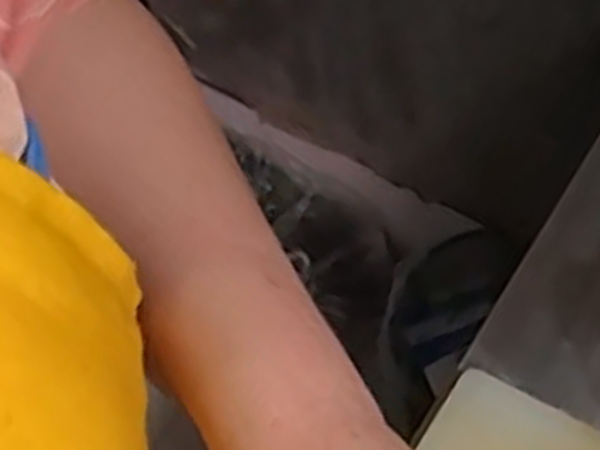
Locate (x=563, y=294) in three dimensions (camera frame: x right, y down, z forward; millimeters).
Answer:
(154, 40, 564)

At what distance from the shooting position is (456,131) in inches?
39.84

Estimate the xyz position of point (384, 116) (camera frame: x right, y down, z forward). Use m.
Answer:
(0.091, -0.115, 1.068)

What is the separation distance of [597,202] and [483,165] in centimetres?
40.7

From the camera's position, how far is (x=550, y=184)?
0.977 meters

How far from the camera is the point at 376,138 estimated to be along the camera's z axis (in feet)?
3.668

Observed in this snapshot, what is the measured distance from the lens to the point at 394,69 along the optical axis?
39.59 inches

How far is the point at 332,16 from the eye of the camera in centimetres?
100.6

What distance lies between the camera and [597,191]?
0.618 m

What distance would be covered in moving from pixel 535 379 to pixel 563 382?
0.053 feet

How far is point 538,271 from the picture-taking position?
1.906ft

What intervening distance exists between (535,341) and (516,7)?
1.393 ft

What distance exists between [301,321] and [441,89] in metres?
0.739

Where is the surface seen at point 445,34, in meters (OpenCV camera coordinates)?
(0.139, -0.178, 0.950)

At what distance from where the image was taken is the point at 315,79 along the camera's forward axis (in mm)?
1079

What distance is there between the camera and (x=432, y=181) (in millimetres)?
1131

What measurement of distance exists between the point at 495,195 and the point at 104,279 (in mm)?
839
